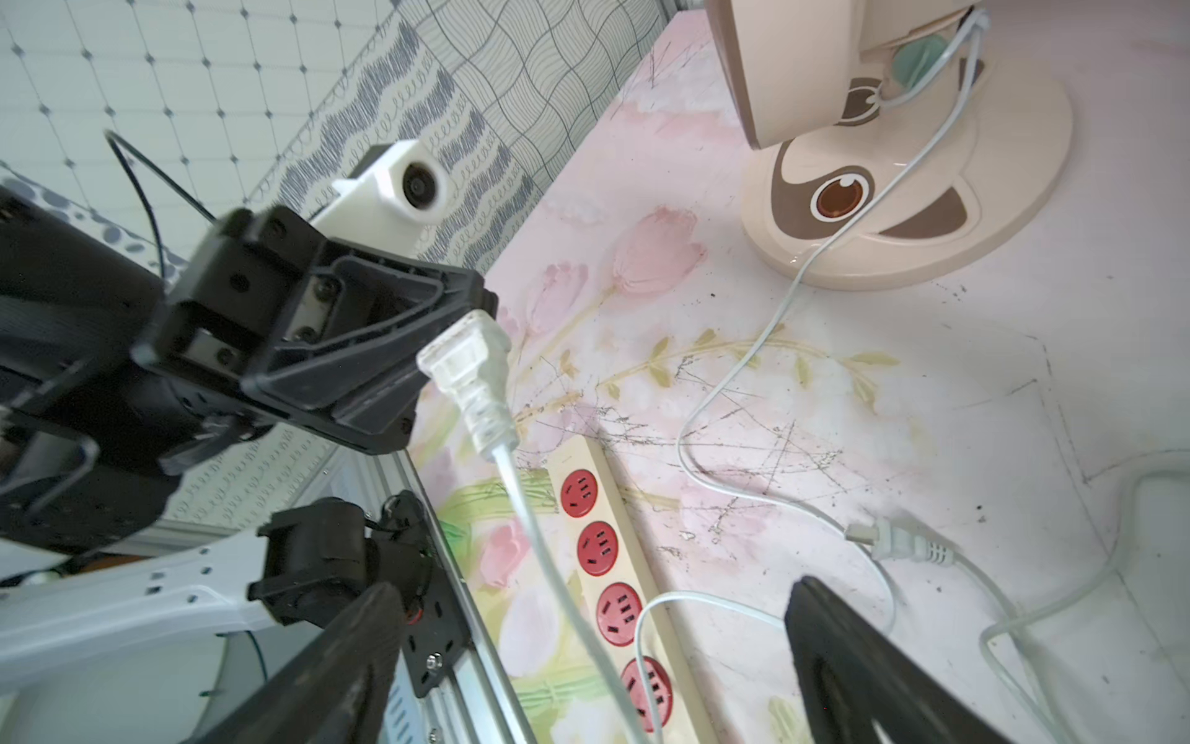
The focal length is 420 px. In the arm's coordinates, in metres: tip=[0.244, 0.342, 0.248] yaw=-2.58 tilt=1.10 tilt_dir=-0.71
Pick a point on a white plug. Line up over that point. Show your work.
White plug: pixel (894, 544)
Spot straight below the gripper: (775, 628)
Gap right in the image ≈ 0.078 m
Gap up in the image ≈ 0.038 m
Image right, in the arm's axes = (cos(yaw), sin(yaw)) = (cos(-2.58), sin(-2.58)) = (-0.846, -0.533)
Image up, in the arm's axes = (-sin(yaw), cos(yaw)) = (0.533, -0.846)
Move = gap right × image right + gap up × image up = 0.078 × (-0.846, -0.533) + 0.038 × (0.533, -0.846) = (-0.046, -0.074) m
Goal = tip + move = (0.244, 0.342) + (-0.046, -0.074) = (0.198, 0.268) m
Distance to move = √((-0.046)² + (-0.074)²) = 0.087 m
Already lined up (within 0.02 m)? 0.087 ≥ 0.02, so no
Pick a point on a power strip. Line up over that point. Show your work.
Power strip: pixel (617, 580)
Spot straight below the gripper: (775, 628)
Gap right in the image ≈ -0.099 m
Gap up in the image ≈ 0.028 m
Image right, in the arm's axes = (cos(yaw), sin(yaw)) = (cos(-2.58), sin(-2.58)) = (-0.846, -0.533)
Image up, in the arm's axes = (-sin(yaw), cos(yaw)) = (0.533, -0.846)
Move = gap right × image right + gap up × image up = -0.099 × (-0.846, -0.533) + 0.028 × (0.533, -0.846) = (0.099, 0.029) m
Goal = tip + move = (0.244, 0.342) + (0.099, 0.029) = (0.343, 0.371) m
Distance to move = √(0.099² + 0.029²) = 0.103 m
Already lined up (within 0.02 m)? 0.103 ≥ 0.02, so no
